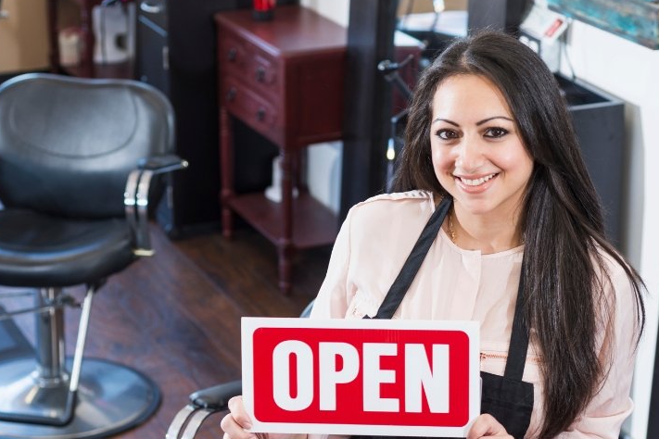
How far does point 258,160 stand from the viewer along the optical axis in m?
5.21

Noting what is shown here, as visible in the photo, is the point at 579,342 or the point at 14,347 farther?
the point at 14,347

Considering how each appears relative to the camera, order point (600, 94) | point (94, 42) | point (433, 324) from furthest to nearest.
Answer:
point (94, 42) → point (600, 94) → point (433, 324)

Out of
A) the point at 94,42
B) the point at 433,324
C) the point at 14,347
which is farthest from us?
the point at 94,42

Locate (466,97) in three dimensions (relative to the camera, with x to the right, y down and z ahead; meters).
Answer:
(0.19, -0.17, 1.92)

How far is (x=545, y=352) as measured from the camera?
76.2 inches

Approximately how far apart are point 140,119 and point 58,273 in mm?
536

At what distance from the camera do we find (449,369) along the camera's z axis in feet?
5.99

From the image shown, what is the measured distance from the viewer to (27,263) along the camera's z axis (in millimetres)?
3644

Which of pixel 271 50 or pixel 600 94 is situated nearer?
pixel 600 94

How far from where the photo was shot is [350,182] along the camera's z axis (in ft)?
15.4

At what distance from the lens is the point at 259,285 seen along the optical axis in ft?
15.9

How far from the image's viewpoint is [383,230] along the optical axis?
2.04 m

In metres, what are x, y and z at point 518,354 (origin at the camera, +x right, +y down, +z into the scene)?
(0.27, 0.19, 1.94)

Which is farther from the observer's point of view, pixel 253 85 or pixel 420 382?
pixel 253 85

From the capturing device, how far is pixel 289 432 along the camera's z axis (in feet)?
6.25

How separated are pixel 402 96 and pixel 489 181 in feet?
8.26

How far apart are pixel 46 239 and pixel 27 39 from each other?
324 cm

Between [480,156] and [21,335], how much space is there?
287cm

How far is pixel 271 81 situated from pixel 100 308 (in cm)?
98

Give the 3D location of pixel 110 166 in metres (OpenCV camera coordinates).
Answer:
(-0.63, -0.15, 3.89)

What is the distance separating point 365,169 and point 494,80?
2675mm

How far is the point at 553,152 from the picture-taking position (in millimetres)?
1951
